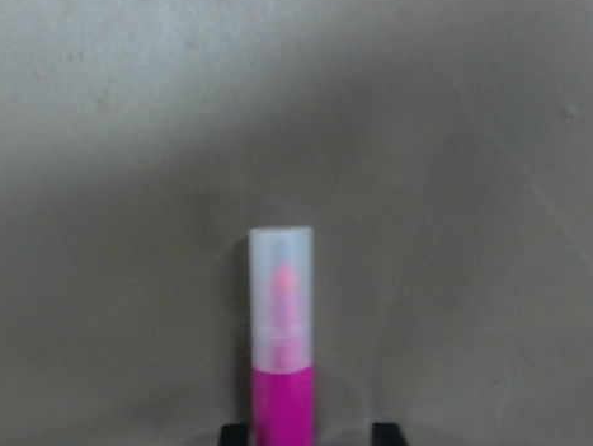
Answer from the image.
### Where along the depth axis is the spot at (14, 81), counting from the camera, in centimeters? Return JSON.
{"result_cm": 15.8}

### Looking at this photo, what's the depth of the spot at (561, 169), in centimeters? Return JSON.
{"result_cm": 15.4}

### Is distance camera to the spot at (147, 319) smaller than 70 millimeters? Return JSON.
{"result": false}

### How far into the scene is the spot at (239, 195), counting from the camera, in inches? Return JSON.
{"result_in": 6.2}

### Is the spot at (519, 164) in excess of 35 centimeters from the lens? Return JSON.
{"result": false}

